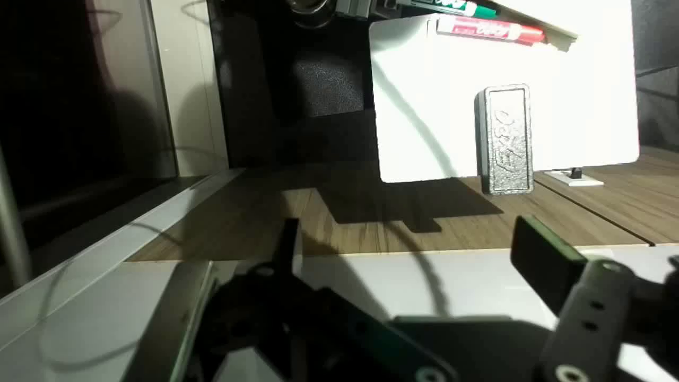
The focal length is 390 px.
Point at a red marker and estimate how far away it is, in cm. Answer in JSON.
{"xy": [488, 28], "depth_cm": 45.2}
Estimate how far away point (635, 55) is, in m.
0.471
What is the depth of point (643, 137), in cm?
134.0
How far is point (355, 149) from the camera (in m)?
1.560
